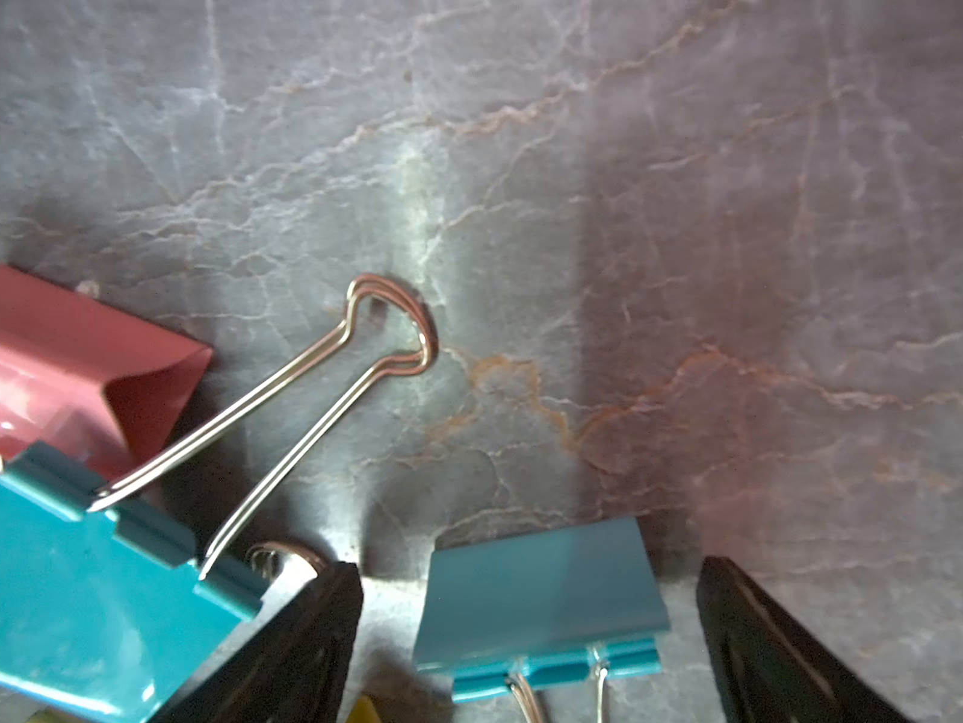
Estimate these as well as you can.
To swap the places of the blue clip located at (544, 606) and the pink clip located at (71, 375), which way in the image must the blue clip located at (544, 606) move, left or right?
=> Left
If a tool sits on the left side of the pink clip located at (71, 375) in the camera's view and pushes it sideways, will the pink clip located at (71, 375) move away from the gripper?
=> No
